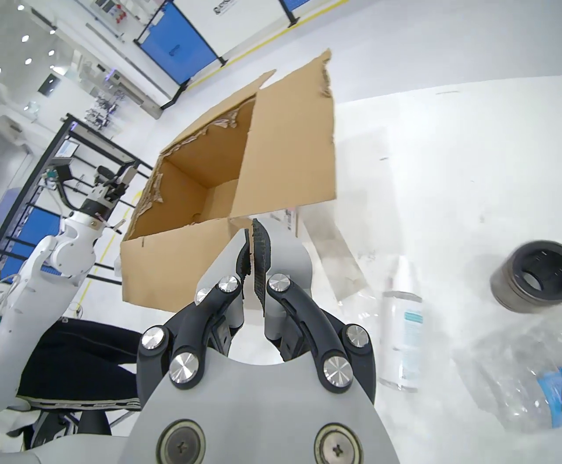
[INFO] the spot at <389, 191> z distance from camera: 0.311 m
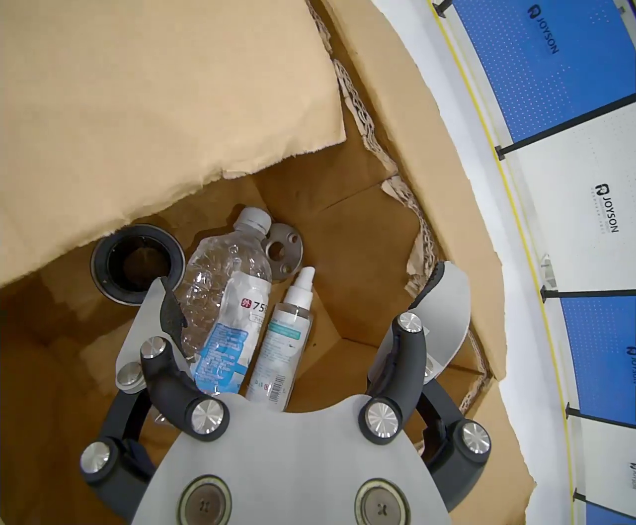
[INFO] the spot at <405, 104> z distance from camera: 0.154 m
